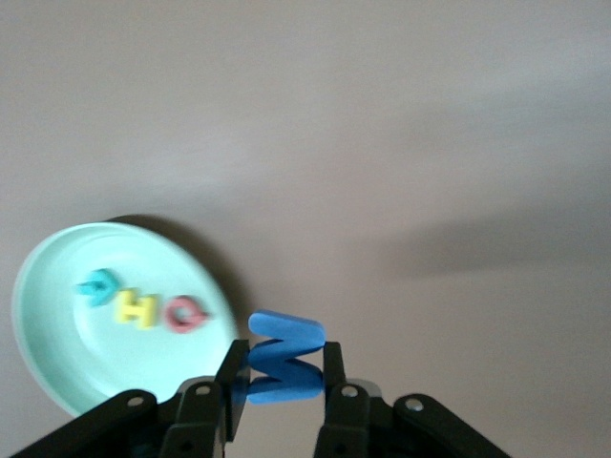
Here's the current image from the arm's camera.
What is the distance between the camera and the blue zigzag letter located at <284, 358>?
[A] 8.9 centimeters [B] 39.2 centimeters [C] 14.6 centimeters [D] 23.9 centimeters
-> C
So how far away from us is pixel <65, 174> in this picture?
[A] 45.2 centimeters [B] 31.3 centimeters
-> B
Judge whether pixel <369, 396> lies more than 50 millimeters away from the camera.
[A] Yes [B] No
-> A
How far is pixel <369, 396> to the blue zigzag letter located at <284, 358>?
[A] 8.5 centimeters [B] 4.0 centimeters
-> B
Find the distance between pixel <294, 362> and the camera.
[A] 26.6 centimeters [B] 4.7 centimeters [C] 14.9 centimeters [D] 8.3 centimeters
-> C
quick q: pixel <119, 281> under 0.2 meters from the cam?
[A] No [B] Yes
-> A
